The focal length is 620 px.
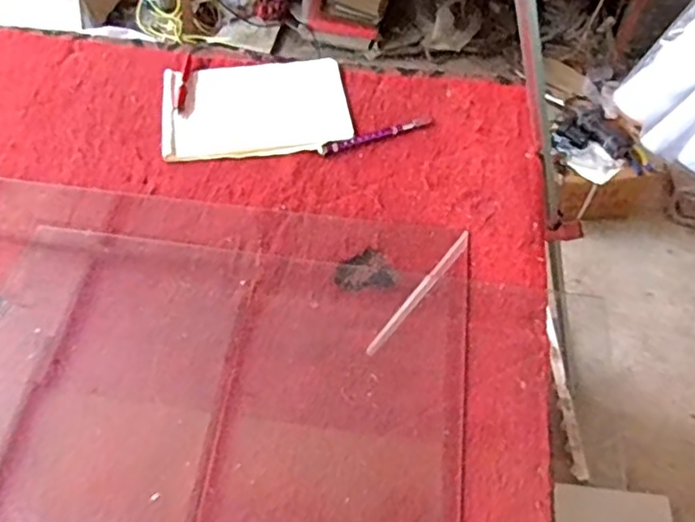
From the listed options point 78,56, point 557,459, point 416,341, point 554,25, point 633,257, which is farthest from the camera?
point 554,25

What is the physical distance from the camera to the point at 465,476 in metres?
0.59

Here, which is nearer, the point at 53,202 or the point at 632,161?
the point at 53,202

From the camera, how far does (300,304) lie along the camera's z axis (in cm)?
70.7

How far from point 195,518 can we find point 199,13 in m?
2.31

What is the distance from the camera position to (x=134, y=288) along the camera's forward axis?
0.72 m

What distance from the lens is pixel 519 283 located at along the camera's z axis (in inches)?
28.69

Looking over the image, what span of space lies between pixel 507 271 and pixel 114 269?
467 millimetres

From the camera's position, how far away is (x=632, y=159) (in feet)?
6.10

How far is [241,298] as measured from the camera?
2.330ft

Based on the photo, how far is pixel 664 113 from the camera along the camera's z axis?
86.03 inches

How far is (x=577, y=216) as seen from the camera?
1.86 m

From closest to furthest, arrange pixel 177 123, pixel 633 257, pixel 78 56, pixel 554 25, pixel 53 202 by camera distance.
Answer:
1. pixel 53 202
2. pixel 177 123
3. pixel 78 56
4. pixel 633 257
5. pixel 554 25

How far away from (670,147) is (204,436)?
80.63 inches

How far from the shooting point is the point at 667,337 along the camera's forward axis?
1692mm

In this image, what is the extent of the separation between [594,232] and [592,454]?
0.69 m

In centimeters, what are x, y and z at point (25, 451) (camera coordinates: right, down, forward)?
(-31.7, 18.7, 61.1)

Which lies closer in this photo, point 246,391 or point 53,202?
point 246,391

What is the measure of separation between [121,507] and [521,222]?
1.811ft

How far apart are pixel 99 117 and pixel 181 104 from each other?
0.12 metres

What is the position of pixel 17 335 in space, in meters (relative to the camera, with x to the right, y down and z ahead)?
(-0.366, 0.082, 0.689)

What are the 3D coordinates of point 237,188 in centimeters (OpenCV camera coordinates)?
(-14.5, -9.6, 81.9)

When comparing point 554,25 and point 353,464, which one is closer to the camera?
point 353,464
